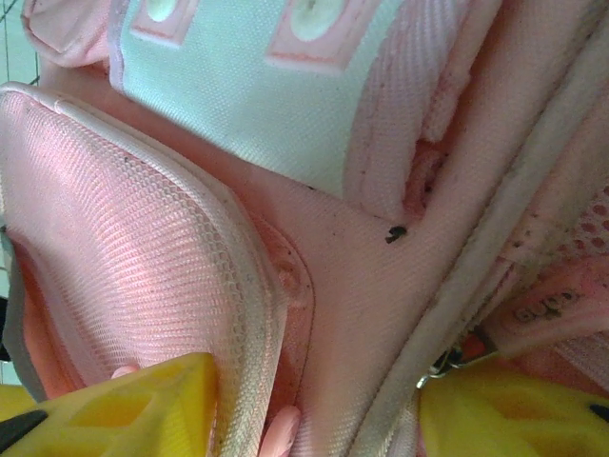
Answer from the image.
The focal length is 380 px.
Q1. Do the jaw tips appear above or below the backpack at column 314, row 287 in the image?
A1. Below

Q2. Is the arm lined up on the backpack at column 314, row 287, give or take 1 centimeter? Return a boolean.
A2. False

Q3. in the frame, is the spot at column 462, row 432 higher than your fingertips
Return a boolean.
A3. False

